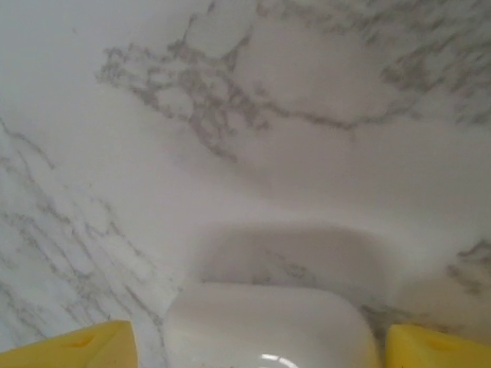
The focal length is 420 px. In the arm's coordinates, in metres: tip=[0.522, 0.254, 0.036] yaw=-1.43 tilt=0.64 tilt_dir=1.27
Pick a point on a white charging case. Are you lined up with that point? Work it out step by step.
White charging case: pixel (270, 358)
Where the gripper would land if it went straight down: (259, 340)
Offset right in the image ≈ 0.003 m
Offset up in the image ≈ -0.002 m
Image right, in the arm's axes = (cos(yaw), sin(yaw)) = (cos(-1.43), sin(-1.43)) = (0.140, -0.990)
Image up, in the arm's axes = (-sin(yaw), cos(yaw)) = (0.990, 0.140)
Move = offset right × image right + offset up × image up = 0.003 × (0.140, -0.990) + (-0.002) × (0.990, 0.140) = (-0.002, -0.003) m
Goal = tip + move = (0.522, 0.254) + (-0.002, -0.003) = (0.520, 0.251) m
Distance to move = √((-0.002)² + (-0.003)²) = 0.004 m
Lined up (within 0.02 m)? 0.004 < 0.02, so yes
